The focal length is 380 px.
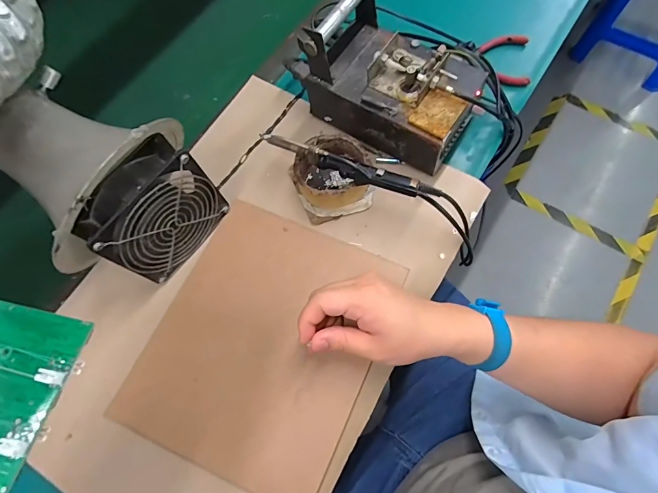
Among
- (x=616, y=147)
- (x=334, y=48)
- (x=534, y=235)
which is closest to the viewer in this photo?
(x=334, y=48)

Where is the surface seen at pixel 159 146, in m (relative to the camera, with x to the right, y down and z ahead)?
(-0.160, -0.095, 0.375)

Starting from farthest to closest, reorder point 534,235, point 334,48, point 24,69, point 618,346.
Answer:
point 534,235, point 334,48, point 618,346, point 24,69

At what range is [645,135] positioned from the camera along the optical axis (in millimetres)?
1296

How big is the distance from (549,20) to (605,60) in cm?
114.2

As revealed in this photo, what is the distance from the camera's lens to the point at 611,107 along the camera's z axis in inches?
55.05

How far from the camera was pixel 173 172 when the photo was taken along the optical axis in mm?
369

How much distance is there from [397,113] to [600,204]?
1.337 meters

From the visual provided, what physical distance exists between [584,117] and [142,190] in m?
1.568

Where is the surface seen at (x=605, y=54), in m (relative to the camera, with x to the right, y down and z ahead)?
(1.022, -0.709, 1.337)

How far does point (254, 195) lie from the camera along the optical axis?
466 millimetres

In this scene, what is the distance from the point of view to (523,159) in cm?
130.4

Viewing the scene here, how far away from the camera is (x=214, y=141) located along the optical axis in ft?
1.686

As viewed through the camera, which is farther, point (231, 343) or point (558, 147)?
point (558, 147)

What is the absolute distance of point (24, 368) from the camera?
0.176 metres

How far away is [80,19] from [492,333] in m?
0.753

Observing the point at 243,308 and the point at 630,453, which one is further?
the point at 243,308

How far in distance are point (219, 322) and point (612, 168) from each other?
5.027 ft

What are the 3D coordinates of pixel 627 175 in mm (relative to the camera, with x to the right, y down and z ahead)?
(1091, -259, 1307)

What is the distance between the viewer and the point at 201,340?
39.6 centimetres

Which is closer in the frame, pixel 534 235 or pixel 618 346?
pixel 618 346

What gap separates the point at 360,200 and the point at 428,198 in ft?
0.285

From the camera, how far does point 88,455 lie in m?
0.383
